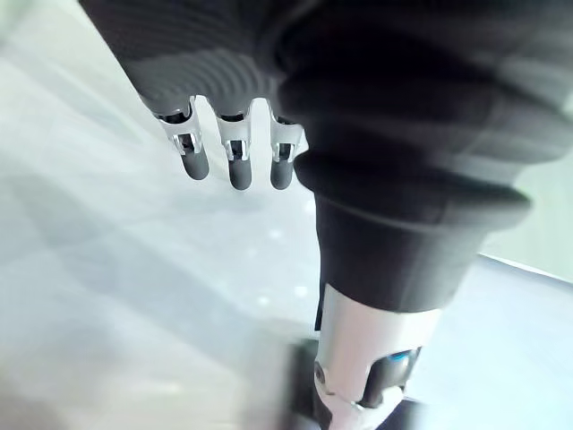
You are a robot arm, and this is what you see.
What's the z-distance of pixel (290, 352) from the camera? About 13.2cm
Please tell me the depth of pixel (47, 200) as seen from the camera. About 11.3cm
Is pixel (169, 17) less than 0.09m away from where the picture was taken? Yes
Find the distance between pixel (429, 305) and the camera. About 6.3cm
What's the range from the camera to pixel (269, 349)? About 12.9cm
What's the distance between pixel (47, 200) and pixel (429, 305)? About 14.7cm
